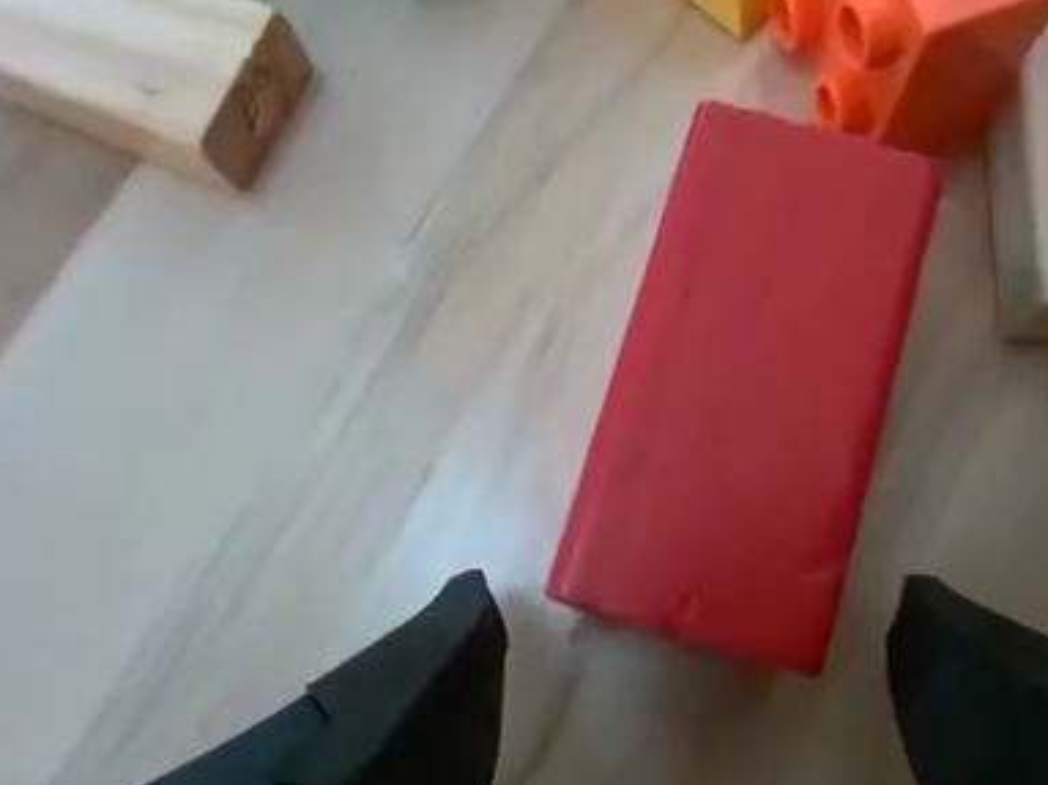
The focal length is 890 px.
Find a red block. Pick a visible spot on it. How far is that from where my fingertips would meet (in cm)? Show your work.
Where the fingertips would meet: pixel (692, 625), depth ≈ 11.0 cm
Red block: pixel (745, 381), depth ≈ 9.6 cm
Forward = object depth − fingertip depth = 9.6 − 11.0 = -1.4 cm
Right of the fingertips ≈ 0.5 cm
Down from the fingertips ≈ -2.9 cm
Straight-line distance = √(forward² + right² + down²) = √((-1.4)² + 0.5² + (-2.9)²) = 3.3 cm
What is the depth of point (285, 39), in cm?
12.8
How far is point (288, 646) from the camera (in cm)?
12.1
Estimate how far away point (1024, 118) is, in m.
0.119
